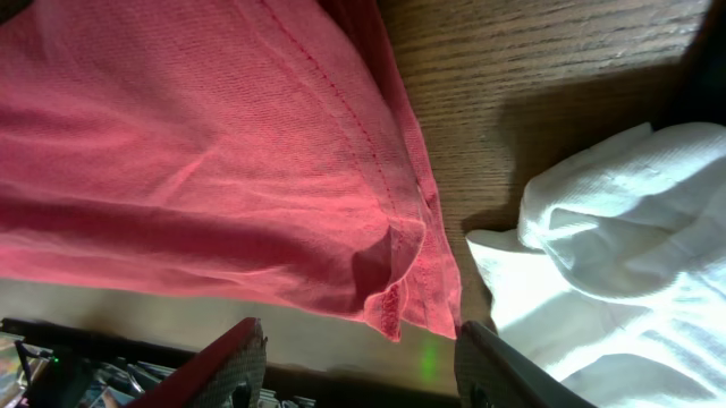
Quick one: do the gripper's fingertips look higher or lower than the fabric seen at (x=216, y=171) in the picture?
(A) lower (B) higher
A
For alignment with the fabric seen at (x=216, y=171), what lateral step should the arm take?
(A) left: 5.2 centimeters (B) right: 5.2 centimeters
A
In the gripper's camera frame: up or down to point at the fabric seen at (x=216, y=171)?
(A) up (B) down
A
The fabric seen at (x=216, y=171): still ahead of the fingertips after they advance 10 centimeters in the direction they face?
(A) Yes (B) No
B
